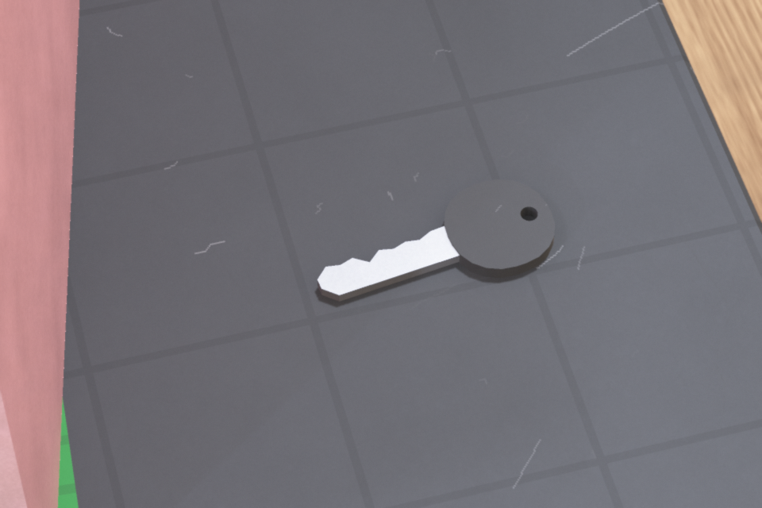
(1) What distance is there between the key located at [464, 239] and the spot at pixel [348, 293]?
[a] 9 mm
[b] 16 mm
[c] 30 mm
Solution: c
(2) What distance is there between the spot at pixel [26, 75] and the spot at pixel [439, 121]?
[a] 227 mm
[b] 126 mm
Solution: b
(3) What distance is there between the spot at pixel [28, 432] and the spot at pixel [517, 194]?
[a] 804 mm
[b] 142 mm
[c] 451 mm
[d] 253 mm
Solution: b
(4) What distance is there between the spot at pixel [492, 214] and the spot at pixel [59, 153]?
[a] 58 mm
[b] 98 mm
Solution: b
(5) The spot at pixel [348, 293] vs the spot at pixel [28, 432], which is nearer the lens?
[a] the spot at pixel [348, 293]
[b] the spot at pixel [28, 432]
Solution: b
